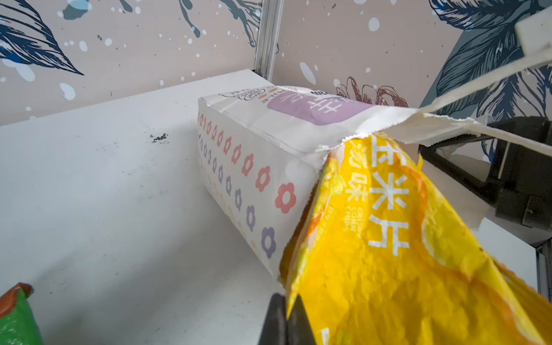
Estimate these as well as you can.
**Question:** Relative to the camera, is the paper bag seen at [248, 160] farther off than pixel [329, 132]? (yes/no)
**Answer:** yes

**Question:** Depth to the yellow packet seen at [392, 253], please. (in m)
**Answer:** roughly 0.133 m

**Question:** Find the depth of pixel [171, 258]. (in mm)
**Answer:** roughly 294 mm

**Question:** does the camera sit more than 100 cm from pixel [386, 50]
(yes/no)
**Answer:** no

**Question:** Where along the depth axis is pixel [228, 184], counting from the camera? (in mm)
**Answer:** roughly 198 mm

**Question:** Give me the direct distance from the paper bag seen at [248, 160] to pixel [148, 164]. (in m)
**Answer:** roughly 0.270 m

